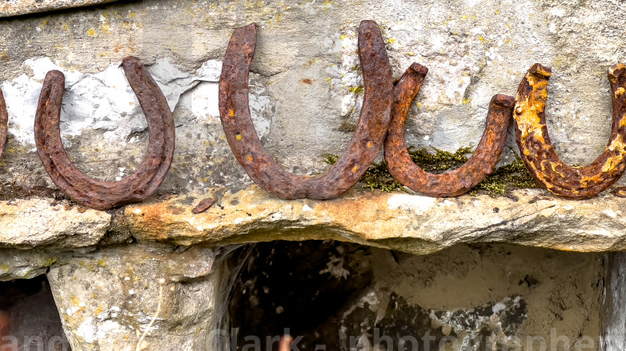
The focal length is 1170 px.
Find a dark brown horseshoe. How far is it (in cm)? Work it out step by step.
Pixel: (267, 162)
Opposite edges: (222, 124), (388, 115)
Apparent size = sqrt((388 - 222)**2 + (124 - 115)**2) = 166 px
Real size ~ 15.7 cm
Distance = focal length * real size / apparent size = 1170 * 15.7 / 166 = 110.7 cm
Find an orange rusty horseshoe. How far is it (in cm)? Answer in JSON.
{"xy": [549, 157], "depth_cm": 110.8}
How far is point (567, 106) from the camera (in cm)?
114.8
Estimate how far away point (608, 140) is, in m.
1.146
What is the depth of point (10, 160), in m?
1.154
